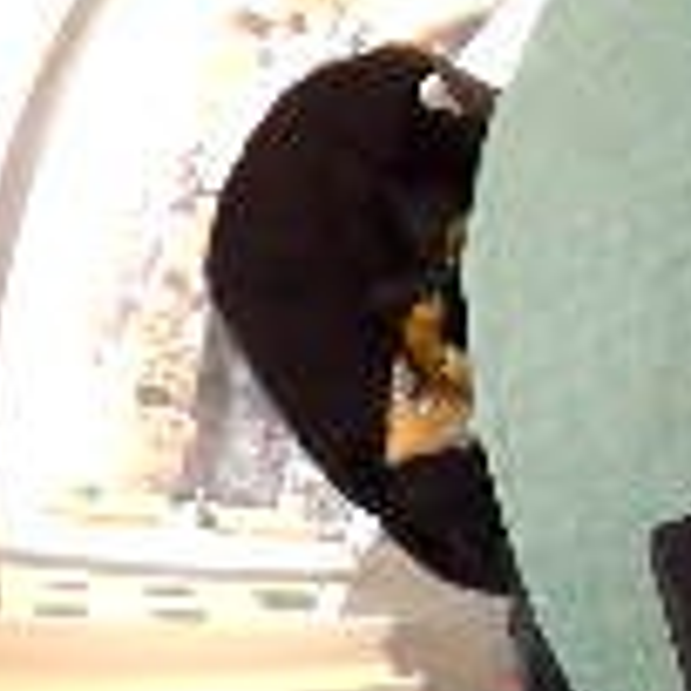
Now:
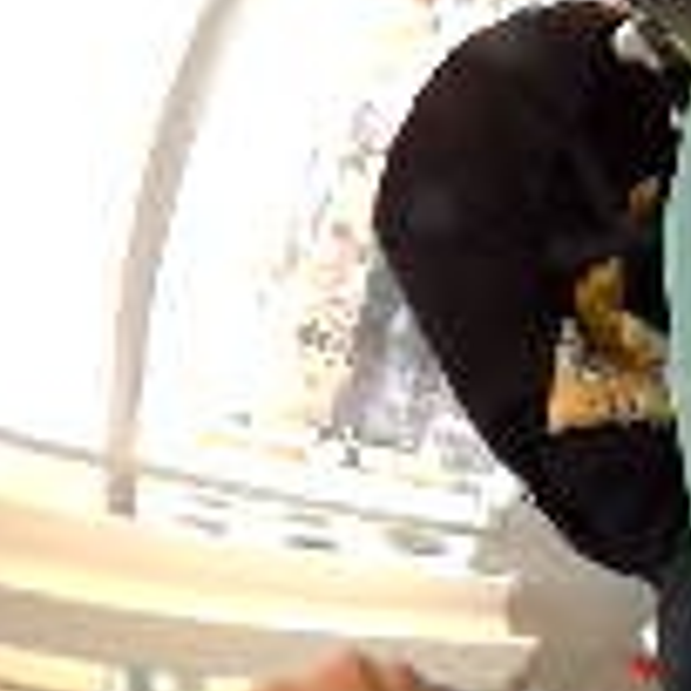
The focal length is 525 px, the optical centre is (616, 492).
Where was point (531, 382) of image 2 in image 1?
[371, 420]
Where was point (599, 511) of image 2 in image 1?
[456, 536]
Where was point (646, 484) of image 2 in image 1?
[489, 502]
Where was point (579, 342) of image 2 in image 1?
[410, 376]
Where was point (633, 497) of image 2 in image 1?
[482, 518]
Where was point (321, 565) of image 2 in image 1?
[193, 634]
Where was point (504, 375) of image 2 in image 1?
[345, 417]
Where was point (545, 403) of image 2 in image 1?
[384, 438]
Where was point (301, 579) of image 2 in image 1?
[177, 651]
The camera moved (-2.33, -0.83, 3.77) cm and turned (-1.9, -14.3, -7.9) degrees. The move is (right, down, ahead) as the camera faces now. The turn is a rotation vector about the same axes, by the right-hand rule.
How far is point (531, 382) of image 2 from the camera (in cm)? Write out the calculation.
Same point in image 1: (371, 420)
Lens distortion: too large to triangulate
Estimated depth ≈ 54.0 cm
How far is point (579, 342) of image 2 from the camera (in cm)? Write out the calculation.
Same point in image 1: (410, 376)
Lens distortion: too large to triangulate
Estimated depth ≈ 53.6 cm
